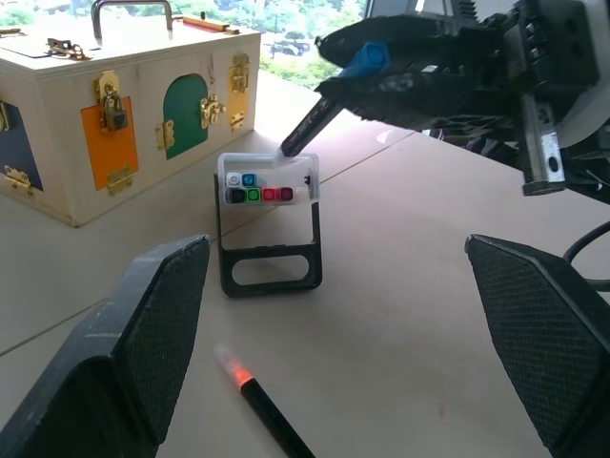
Weighing the spot at [59, 329] against the spot at [28, 147] for camera distance, the nearer is the spot at [59, 329].
Weighing the spot at [353, 322] against the spot at [367, 271] for camera distance, the nearer is the spot at [353, 322].
The range from the camera to the spot at [42, 95] is 25.1 centimetres.
The depth at the spot at [56, 46] is 28.0 centimetres.
The camera sees the spot at [42, 115] at a depth of 25.9 centimetres.
